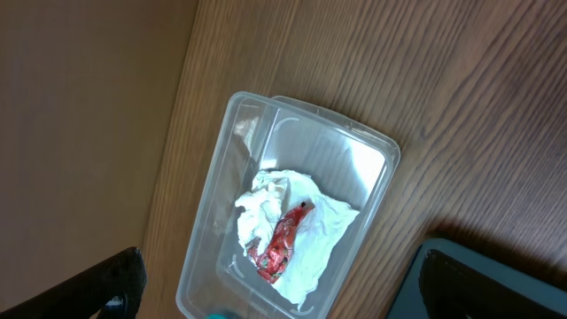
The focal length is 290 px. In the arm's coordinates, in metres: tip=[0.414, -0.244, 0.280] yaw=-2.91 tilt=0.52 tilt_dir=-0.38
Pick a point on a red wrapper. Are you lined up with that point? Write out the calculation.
Red wrapper: pixel (270, 261)
Spot straight below the gripper: (381, 158)
Error right in the image ≈ -0.140 m
Error up in the image ≈ -0.155 m
Image right, in the arm's axes = (cos(yaw), sin(yaw)) = (cos(-2.91), sin(-2.91)) = (-0.973, -0.230)
Image up, in the arm's axes = (-sin(yaw), cos(yaw)) = (0.230, -0.973)
Move = error right × image right + error up × image up = -0.140 × (-0.973, -0.230) + (-0.155) × (0.230, -0.973) = (0.101, 0.183) m
Target = tip + move = (0.414, -0.244) + (0.101, 0.183) = (0.515, -0.061) m
Distance to move = √(0.101² + 0.183²) = 0.209 m
Lined up (within 0.02 m)? 0.209 ≥ 0.02, so no
